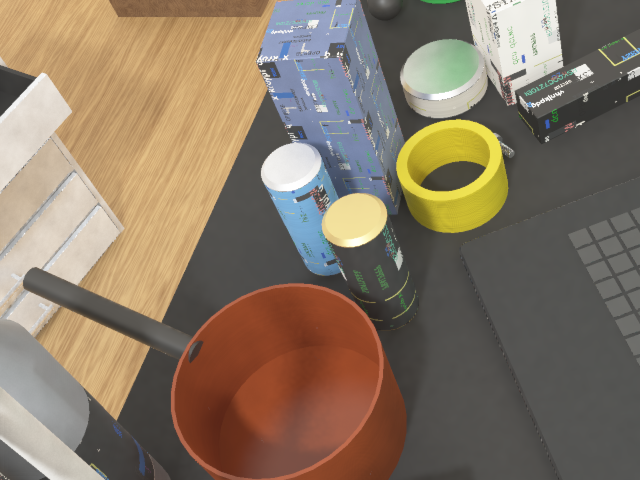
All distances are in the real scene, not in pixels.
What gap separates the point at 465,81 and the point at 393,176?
0.13 meters

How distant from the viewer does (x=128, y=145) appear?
231.0 cm

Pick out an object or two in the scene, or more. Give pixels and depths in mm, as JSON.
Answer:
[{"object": "pot", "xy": [269, 382], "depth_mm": 846}, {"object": "box", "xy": [334, 94], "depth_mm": 802}]

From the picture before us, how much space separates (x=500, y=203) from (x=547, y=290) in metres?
0.11

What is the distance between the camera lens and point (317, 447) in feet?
2.61

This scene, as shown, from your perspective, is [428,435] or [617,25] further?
[617,25]

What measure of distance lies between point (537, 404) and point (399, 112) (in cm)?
36.8

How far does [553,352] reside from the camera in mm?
778

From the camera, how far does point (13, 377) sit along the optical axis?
2.025 ft

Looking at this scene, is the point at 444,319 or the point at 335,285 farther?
the point at 335,285

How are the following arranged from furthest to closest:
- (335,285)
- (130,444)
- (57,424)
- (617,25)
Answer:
(617,25) → (335,285) → (130,444) → (57,424)

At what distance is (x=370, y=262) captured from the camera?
765mm

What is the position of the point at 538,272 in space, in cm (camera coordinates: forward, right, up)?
(82.6, 18.6, -2.8)

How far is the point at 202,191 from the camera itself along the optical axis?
2.15 m

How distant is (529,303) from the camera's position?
81.1 cm

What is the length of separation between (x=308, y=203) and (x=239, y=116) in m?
1.48

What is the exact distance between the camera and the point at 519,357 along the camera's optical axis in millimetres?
784

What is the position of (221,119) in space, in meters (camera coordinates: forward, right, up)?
(2.273, -0.230, 0.282)
